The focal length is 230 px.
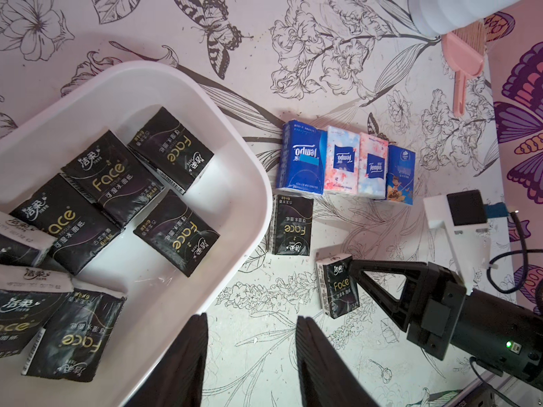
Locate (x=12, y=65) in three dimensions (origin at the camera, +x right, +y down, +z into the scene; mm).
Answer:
(-211, -106, 167)

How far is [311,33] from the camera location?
0.299 metres

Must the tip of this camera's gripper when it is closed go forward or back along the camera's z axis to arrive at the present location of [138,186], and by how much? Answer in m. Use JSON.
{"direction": "forward", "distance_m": 0.089}

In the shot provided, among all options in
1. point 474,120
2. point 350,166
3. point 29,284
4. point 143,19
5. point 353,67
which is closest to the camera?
point 29,284

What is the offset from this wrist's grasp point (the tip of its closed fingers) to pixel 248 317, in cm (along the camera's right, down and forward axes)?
(-1.9, 7.0, 16.0)

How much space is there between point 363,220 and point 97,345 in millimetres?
322

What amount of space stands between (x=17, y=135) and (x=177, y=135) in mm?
102

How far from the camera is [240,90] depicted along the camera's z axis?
25.4cm

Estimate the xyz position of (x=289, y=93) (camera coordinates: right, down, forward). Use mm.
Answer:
(21, -127, 283)

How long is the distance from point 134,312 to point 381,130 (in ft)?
1.250

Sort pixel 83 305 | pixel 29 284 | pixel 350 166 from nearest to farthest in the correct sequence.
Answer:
pixel 29 284, pixel 83 305, pixel 350 166

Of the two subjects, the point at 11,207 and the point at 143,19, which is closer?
the point at 11,207

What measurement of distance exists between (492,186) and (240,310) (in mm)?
544

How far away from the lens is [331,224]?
1.014 feet

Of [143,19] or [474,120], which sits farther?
[474,120]

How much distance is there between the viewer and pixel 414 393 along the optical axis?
0.375m

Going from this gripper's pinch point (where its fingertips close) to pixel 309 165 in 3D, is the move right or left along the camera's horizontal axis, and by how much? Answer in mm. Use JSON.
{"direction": "right", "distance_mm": 49}

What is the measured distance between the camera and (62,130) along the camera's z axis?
14.7cm

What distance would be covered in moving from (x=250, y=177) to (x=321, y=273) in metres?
0.149

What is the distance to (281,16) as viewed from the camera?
280 millimetres

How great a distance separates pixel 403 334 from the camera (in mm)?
366

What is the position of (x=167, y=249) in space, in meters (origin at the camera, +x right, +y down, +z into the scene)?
(-0.091, 0.037, 0.193)

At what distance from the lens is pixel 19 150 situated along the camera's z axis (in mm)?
130

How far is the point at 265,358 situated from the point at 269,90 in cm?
29.2

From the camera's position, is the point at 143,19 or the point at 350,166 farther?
the point at 350,166

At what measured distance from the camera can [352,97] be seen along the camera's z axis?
0.329 m

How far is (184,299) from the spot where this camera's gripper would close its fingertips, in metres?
0.121
